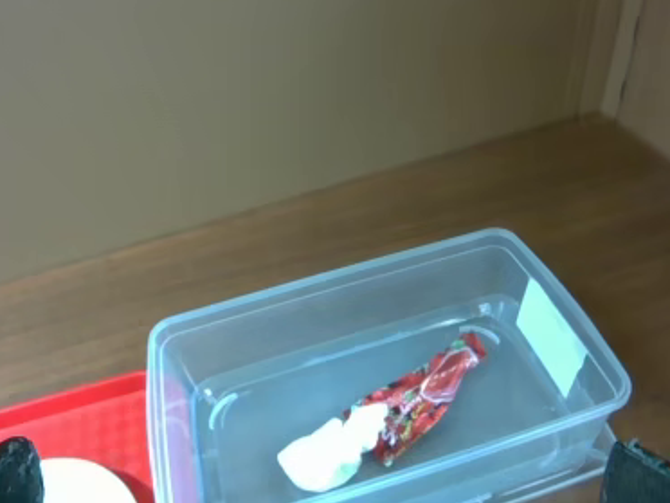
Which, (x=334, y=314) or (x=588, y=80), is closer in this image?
(x=334, y=314)

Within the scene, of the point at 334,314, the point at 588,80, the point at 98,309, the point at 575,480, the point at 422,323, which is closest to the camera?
the point at 575,480

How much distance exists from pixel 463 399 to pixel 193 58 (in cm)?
42.0

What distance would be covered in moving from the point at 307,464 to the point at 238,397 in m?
0.11

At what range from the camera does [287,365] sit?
534mm

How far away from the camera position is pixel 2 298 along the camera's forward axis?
2.166 feet

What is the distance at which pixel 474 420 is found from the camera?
0.48m

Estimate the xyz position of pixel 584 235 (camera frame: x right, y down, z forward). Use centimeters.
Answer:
(26.6, -1.7, 63.0)

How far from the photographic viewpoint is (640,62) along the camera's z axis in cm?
72.2

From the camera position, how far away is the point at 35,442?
0.51 meters

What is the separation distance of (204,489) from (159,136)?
1.211 feet

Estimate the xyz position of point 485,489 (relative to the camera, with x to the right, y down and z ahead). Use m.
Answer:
(0.108, 0.171, 0.421)

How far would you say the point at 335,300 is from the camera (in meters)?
0.50

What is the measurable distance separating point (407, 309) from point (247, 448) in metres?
0.18

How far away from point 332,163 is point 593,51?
1.176 ft

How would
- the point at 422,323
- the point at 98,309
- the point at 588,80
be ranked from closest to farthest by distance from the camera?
the point at 422,323, the point at 98,309, the point at 588,80

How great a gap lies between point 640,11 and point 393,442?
59.2 cm

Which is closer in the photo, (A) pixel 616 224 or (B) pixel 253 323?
(B) pixel 253 323

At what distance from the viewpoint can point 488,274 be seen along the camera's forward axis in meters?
0.52

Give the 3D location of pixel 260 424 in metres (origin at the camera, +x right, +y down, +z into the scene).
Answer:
(-0.065, 0.149, 0.501)

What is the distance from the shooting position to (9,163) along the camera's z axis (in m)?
0.60

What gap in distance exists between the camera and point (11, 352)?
59.8 cm

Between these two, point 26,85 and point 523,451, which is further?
point 26,85
